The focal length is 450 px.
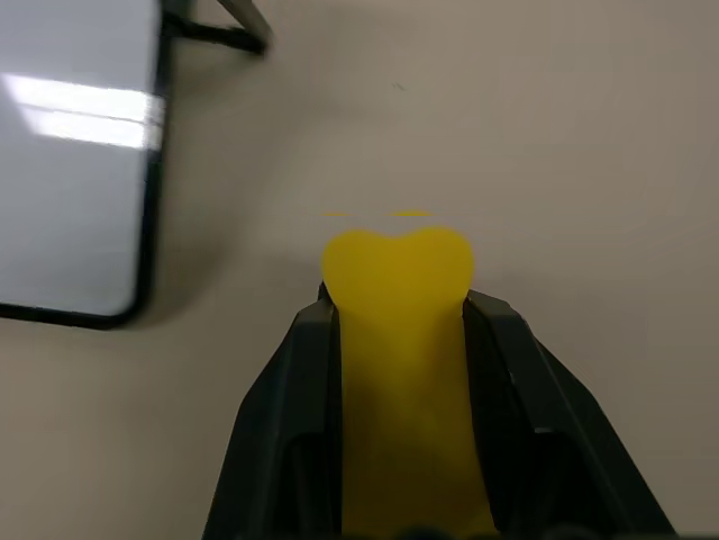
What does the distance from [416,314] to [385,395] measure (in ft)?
0.06

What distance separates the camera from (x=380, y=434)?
0.09 meters

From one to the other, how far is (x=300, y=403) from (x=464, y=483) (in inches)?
1.42

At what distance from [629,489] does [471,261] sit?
1.95 inches

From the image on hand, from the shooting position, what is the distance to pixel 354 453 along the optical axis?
86 mm

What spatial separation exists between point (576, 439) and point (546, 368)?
0.037 ft

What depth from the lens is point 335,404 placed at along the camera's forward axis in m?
0.08

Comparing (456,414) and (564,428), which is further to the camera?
(456,414)

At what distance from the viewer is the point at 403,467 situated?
83 millimetres

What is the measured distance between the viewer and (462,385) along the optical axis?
8.7 centimetres

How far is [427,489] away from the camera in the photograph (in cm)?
7.9

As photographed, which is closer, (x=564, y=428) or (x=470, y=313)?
(x=564, y=428)

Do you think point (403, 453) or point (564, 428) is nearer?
point (564, 428)

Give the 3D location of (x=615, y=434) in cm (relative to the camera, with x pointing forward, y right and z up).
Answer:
(6.2, 3.7, -2.3)

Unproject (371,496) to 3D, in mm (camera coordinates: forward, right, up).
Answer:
(82, 3, -42)

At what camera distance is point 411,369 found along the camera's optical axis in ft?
0.29

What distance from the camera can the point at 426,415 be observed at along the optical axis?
3.35 inches

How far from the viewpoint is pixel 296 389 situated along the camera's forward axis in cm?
6.6

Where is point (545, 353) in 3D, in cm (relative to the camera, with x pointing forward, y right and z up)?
(7.2, 3.1, -1.4)

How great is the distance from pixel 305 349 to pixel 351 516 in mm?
34
